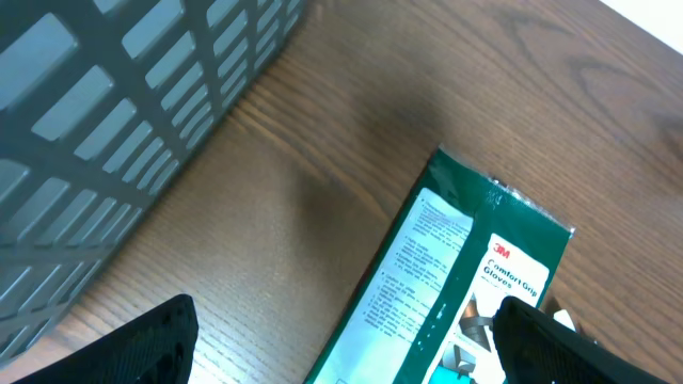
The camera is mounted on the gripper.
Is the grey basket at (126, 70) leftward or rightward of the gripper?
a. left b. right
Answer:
a
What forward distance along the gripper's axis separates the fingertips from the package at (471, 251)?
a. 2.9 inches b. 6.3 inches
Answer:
b
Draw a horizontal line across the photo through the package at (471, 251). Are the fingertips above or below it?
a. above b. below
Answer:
b
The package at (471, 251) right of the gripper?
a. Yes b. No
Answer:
a
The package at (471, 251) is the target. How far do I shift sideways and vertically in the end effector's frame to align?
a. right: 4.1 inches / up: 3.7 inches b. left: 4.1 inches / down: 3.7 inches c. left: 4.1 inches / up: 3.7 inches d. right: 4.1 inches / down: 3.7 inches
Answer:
d
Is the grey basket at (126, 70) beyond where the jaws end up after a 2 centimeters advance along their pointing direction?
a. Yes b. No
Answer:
a
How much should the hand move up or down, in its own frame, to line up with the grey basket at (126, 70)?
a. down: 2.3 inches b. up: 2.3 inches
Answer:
b
